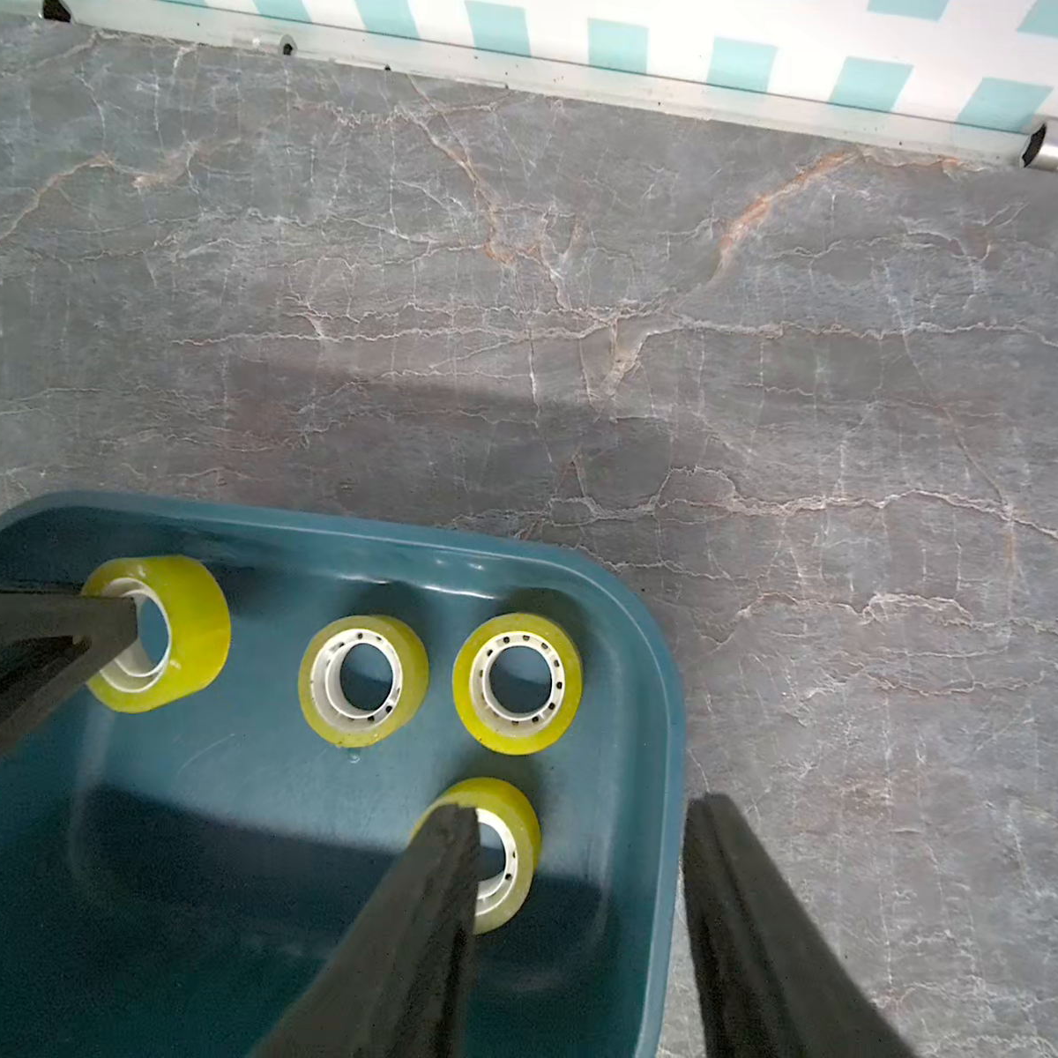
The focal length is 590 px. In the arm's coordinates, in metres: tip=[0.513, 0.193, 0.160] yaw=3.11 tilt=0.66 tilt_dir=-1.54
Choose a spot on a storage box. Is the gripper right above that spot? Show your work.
Storage box: pixel (653, 659)
Where the gripper would land: (600, 728)
Gap right in the image ≈ 0.016 m
Gap up in the image ≈ 0.027 m
Image right, in the arm's axes = (cos(yaw), sin(yaw)) = (cos(3.11), sin(3.11)) = (-1.000, 0.032)
Image up, in the arm's axes = (-sin(yaw), cos(yaw)) = (-0.032, -1.000)
Move = gap right * image right + gap up * image up = 0.016 * (-1.000, 0.032) + 0.027 * (-0.032, -1.000) = (-0.017, -0.026) m
Goal = tip + move = (0.513, 0.193) + (-0.017, -0.026) = (0.496, 0.167) m
Length of the move = sqrt((-0.017)^2 + (-0.026)^2) = 0.031 m
Lined up (within 0.02 m)? 0.031 >= 0.02, so no
